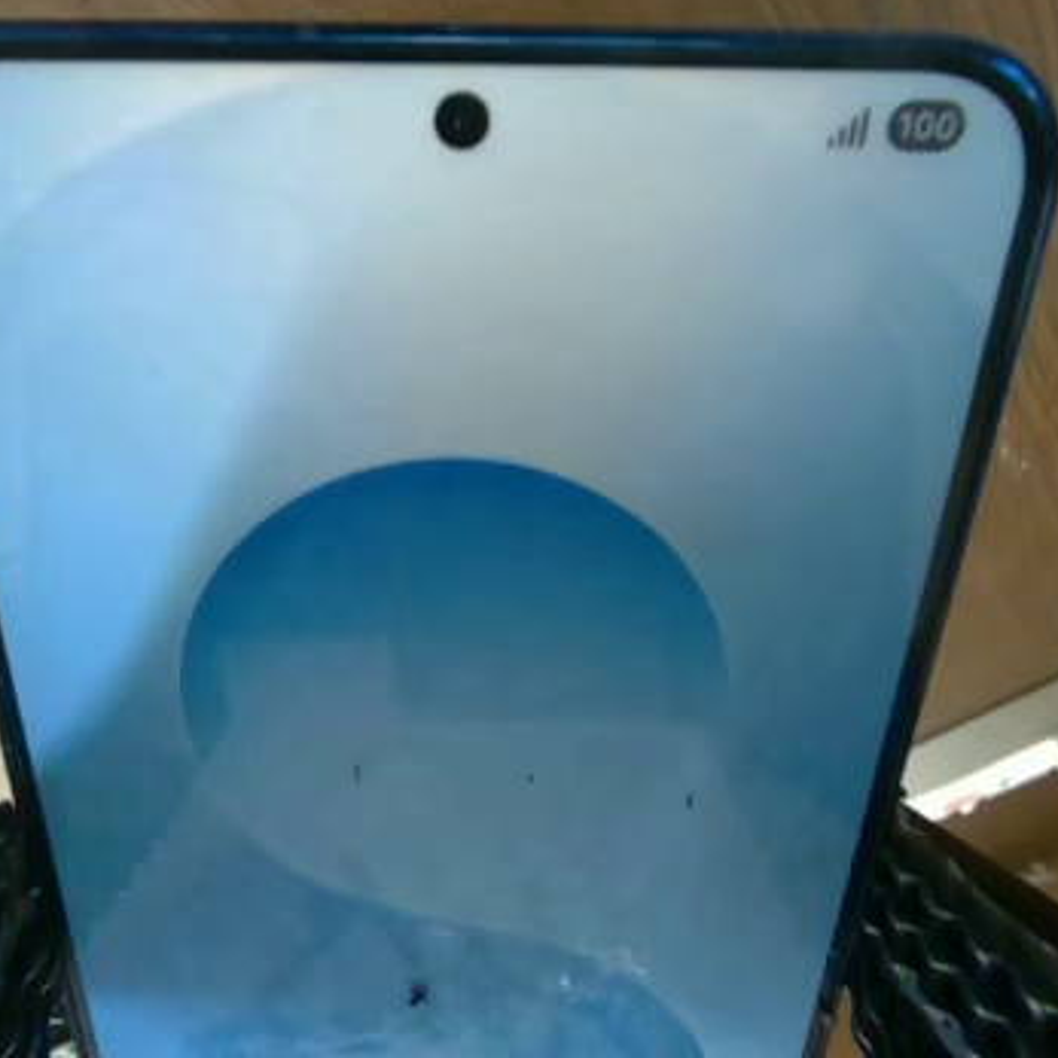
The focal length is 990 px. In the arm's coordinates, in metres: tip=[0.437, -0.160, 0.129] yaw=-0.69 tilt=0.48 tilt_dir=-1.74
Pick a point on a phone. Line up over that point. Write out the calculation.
Phone: at (464, 339)
Going straight down, the gripper lands at: (452, 861)
Offset right in the image ≈ 0.004 m
Offset up in the image ≈ 0.051 m
Image right, in the arm's axes = (cos(yaw), sin(yaw)) = (cos(-0.69), sin(-0.69)) = (0.771, -0.637)
Image up, in the arm's axes = (-sin(yaw), cos(yaw)) = (0.637, 0.771)
Move = offset right · image right + offset up · image up = 0.004 · (0.771, -0.637) + 0.051 · (0.637, 0.771) = (0.036, 0.037) m
Goal = tip + move = (0.437, -0.160) + (0.036, 0.037) = (0.473, -0.123) m
Length of the move = √(0.036² + 0.037²) = 0.052 m
Lined up before the move (within 0.02 m)? 0.052 ≥ 0.02, so no
